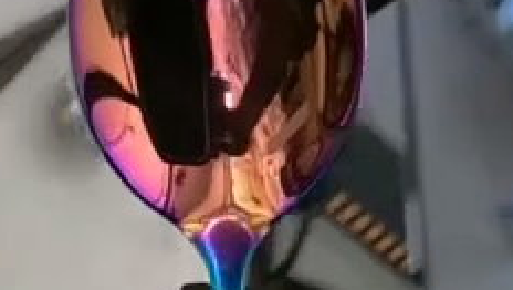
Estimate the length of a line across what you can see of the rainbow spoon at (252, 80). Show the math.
Physical span ~ 3.8 cm
Edges: (76, 80), (361, 80)
Span in the image = 361 - 76 = 285 px
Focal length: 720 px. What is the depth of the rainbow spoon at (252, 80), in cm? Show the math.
Depth = focal length * physical span / span in the image = 720 * 3.8 / 285 = 9.6 cm
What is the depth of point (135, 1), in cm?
9.6
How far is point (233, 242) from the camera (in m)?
0.095
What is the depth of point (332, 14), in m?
0.096
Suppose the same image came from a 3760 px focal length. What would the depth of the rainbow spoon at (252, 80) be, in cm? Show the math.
Depth = focal length * physical span / span in the image = 3760 * 3.8 / 285 = 50.1 cm
